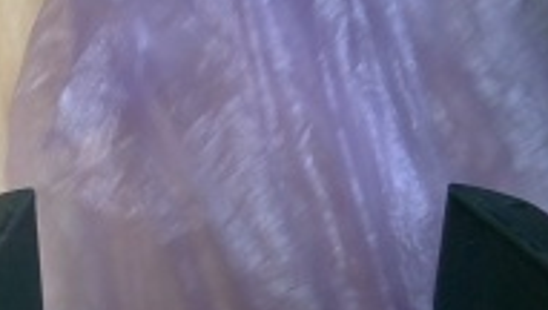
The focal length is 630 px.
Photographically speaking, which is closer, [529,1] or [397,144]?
[397,144]

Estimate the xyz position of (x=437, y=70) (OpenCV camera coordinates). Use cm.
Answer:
(4.3, -2.3, 17.7)

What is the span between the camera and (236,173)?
0.476 ft

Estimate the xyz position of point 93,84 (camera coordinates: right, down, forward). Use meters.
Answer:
(-0.044, -0.017, 0.146)

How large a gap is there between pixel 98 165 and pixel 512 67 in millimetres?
118

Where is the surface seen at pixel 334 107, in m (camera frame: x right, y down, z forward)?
(0.015, -0.012, 0.162)

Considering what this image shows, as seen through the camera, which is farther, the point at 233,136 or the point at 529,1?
the point at 529,1

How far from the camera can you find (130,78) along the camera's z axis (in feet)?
0.493

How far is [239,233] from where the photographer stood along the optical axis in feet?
0.452

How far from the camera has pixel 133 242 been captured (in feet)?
0.426

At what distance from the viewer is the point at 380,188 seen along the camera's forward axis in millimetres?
154

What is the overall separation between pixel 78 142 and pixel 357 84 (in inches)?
2.89

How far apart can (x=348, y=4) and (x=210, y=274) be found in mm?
91

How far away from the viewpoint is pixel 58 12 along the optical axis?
0.154m

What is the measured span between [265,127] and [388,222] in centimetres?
3.6

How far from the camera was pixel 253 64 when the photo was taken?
162 millimetres

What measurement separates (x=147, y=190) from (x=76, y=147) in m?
0.019

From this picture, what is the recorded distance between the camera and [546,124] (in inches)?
6.99

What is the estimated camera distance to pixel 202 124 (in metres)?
0.149
